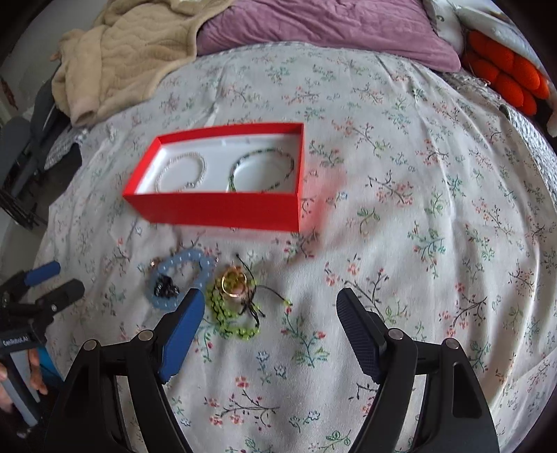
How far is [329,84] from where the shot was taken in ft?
0.938

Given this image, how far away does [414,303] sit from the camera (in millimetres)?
146

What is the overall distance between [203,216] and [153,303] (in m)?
0.102

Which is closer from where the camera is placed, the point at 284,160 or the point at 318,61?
the point at 284,160

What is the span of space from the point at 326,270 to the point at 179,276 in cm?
13.6

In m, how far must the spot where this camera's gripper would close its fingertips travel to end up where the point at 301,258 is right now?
0.057

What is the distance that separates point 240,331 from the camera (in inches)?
6.35

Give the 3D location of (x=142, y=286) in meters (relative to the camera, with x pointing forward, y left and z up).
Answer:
(0.192, 0.137, -0.052)

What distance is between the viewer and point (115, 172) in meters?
0.290

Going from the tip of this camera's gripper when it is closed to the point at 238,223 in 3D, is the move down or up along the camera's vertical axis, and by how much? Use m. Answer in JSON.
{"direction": "up", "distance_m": 0.048}

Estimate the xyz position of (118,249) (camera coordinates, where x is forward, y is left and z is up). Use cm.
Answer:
(21.2, 18.7, -1.6)

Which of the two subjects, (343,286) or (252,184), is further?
(252,184)

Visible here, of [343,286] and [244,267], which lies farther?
[244,267]

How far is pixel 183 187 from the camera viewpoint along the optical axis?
197 mm

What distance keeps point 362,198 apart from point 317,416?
200mm

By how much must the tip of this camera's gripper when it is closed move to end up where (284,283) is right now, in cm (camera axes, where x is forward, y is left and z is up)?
(4.4, -0.8, -0.2)

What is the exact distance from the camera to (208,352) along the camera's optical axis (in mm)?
156

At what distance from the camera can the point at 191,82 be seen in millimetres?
340

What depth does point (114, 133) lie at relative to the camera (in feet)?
1.290

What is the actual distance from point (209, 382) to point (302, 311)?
9.9 centimetres

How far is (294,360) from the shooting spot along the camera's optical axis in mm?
143

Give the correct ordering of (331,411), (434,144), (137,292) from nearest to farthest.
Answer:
(331,411), (137,292), (434,144)

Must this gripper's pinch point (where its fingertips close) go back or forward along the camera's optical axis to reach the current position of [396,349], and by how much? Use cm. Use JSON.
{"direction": "back", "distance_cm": 6.9}

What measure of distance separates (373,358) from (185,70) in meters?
0.597

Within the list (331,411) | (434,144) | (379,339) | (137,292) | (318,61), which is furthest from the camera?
(318,61)

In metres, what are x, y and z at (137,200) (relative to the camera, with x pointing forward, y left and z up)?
(0.187, 0.138, 0.036)

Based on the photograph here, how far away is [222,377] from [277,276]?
0.098 meters
